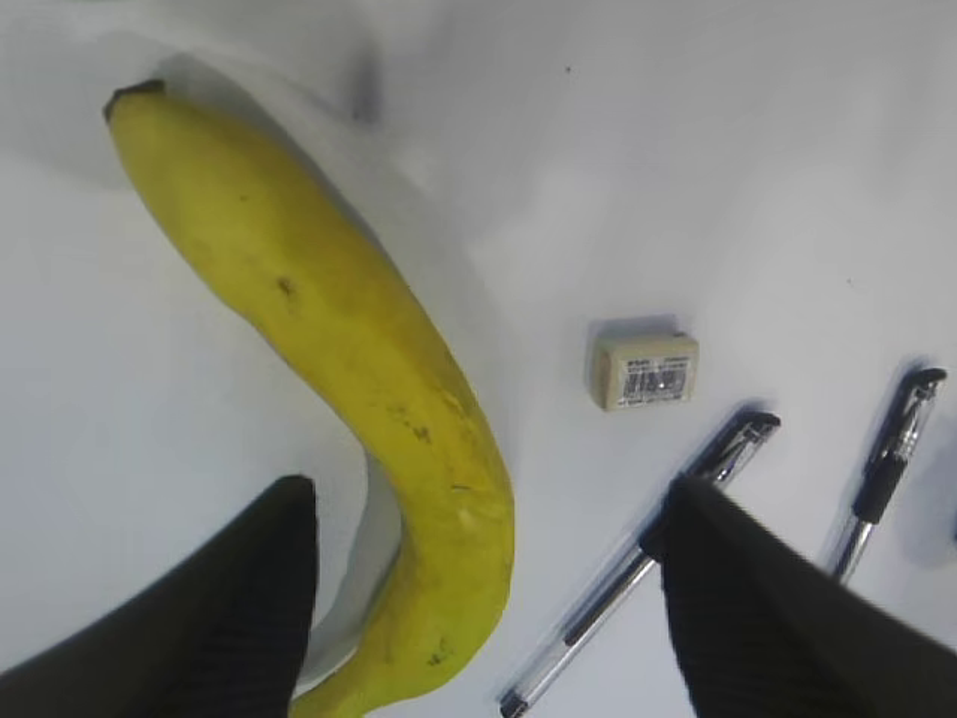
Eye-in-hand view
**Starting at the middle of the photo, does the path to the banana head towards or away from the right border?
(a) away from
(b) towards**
(a) away from

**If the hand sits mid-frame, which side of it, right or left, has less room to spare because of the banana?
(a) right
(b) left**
(b) left

